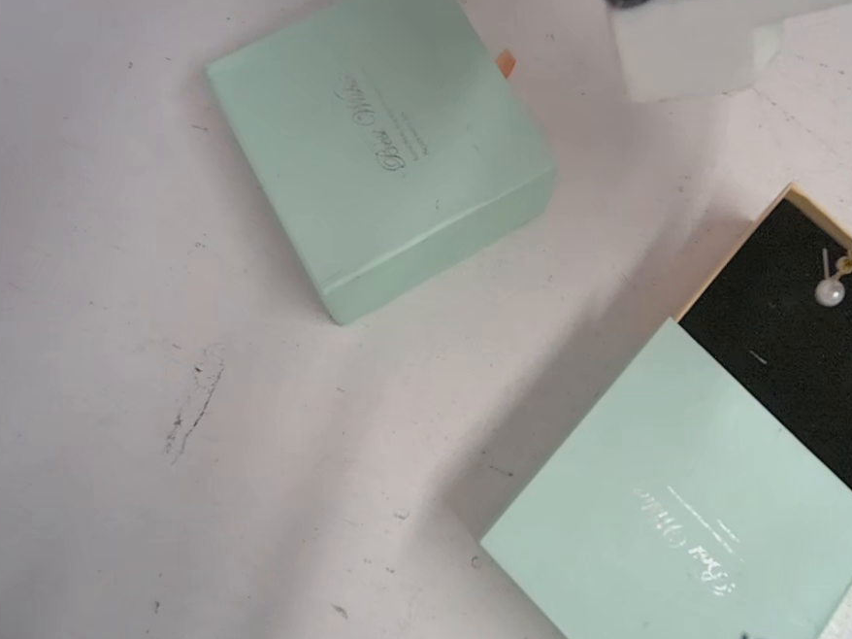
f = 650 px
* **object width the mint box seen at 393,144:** 8.8 centimetres
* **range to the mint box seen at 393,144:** 21.6 centimetres
